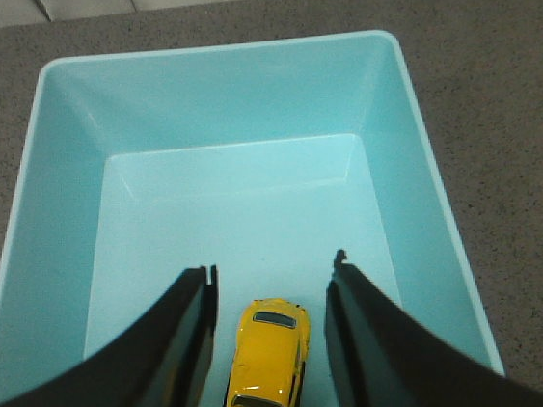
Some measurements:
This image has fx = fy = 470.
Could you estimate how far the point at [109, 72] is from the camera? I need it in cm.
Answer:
roughly 31.8 cm
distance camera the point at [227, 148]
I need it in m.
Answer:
roughly 0.397 m
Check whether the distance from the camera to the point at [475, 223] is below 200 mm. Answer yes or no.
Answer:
no
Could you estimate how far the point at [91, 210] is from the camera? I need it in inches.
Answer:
roughly 13.9 in
